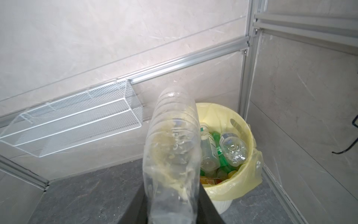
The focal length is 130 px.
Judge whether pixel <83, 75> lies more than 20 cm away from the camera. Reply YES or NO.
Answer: YES
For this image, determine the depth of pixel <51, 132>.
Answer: It's roughly 42.1 cm from the lens.
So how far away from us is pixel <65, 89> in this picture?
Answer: Maybe 46.0 cm.
